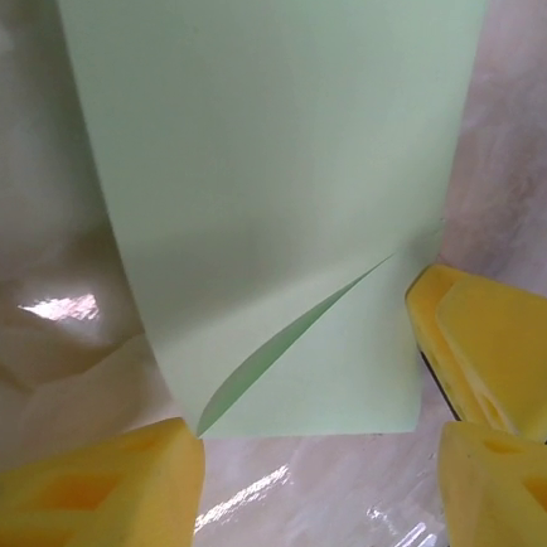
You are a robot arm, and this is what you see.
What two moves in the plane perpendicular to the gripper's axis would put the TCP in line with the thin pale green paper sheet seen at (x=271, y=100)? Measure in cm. left: 0.9, up: 5.9
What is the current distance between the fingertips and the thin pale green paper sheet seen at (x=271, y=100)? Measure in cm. 6.4
